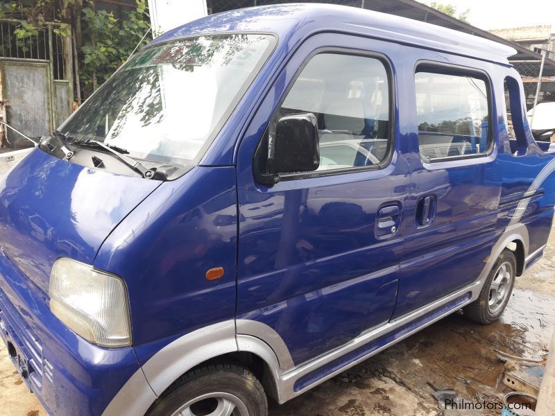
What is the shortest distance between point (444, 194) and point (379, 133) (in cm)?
62

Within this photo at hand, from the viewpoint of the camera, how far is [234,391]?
1891 mm

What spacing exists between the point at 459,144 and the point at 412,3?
876 cm

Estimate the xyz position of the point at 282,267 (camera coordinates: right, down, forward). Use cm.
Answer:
(2, 27, 191)

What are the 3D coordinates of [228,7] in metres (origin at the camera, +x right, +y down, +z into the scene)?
(-1.02, -4.20, 9.04)

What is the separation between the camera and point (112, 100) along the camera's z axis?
90.2 inches

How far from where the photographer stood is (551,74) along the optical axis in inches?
776

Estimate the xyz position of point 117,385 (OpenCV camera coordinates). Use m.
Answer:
(-0.56, 0.63, 1.52)

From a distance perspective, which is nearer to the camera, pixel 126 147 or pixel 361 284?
pixel 126 147

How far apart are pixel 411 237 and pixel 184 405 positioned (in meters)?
1.51

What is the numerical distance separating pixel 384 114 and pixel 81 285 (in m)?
1.73

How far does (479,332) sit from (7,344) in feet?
11.4

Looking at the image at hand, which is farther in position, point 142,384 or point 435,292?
point 435,292

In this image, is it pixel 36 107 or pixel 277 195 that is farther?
pixel 36 107

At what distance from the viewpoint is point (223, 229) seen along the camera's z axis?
1.70 m

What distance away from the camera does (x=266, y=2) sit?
9.48 meters

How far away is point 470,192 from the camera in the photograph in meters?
2.86

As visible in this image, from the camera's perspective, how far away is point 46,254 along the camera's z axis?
172 cm

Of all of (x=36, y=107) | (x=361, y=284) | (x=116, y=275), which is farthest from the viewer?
(x=36, y=107)

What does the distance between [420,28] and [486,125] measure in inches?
39.4

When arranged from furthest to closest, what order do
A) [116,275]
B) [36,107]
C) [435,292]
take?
[36,107]
[435,292]
[116,275]

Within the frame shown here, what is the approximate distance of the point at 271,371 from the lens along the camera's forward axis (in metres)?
2.02

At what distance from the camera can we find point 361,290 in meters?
2.30
